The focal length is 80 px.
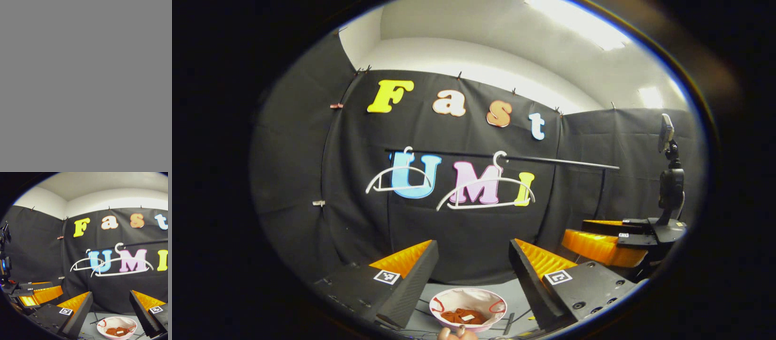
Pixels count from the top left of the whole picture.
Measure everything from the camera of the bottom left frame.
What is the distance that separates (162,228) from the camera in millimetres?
567

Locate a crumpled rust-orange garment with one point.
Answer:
(118, 331)

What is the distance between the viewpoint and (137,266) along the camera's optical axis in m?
0.74

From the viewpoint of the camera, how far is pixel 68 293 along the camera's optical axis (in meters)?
1.20

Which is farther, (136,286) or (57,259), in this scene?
(57,259)

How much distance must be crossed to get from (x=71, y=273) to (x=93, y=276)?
0.36m

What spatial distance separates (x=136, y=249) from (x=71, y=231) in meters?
0.99

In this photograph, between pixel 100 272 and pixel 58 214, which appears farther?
pixel 58 214

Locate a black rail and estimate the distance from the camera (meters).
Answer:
(162, 240), 0.169 meters

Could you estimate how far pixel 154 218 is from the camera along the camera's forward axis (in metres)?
0.61

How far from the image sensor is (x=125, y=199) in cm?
102.9

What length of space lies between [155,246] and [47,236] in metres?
1.51

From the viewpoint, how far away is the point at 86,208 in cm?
143.5

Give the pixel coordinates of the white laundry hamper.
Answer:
[128, 321]

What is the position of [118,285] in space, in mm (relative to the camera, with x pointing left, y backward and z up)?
(-412, -854, -430)

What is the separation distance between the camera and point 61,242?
122.7 centimetres

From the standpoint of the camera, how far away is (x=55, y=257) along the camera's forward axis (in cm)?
115.2

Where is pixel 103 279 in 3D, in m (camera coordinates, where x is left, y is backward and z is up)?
(-0.235, -0.952, -0.349)

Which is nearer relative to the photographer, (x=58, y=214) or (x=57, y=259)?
(x=57, y=259)

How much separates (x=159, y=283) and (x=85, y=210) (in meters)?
2.02
